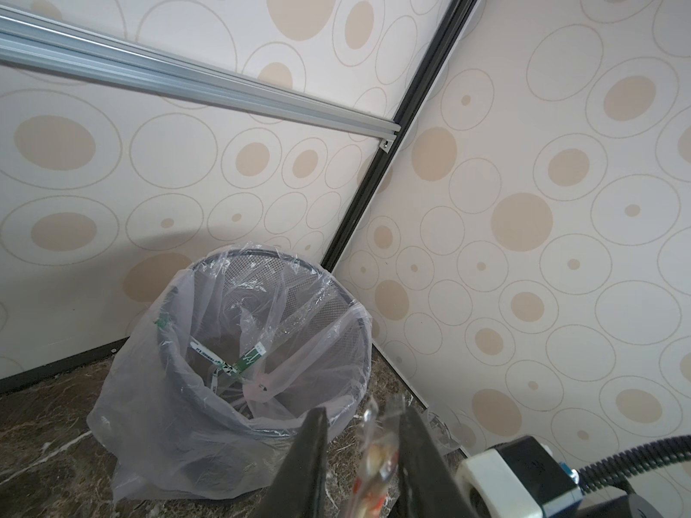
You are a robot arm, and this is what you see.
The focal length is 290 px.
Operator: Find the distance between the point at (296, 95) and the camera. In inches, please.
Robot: 16.3 inches.
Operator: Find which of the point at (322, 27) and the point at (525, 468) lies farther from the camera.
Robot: Probably the point at (322, 27).
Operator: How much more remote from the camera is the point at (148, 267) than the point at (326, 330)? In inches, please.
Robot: It's 2.9 inches deeper.
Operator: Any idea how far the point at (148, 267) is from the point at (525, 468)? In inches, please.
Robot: Straight line: 21.3 inches.
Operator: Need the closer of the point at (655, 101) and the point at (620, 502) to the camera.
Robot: The point at (620, 502).
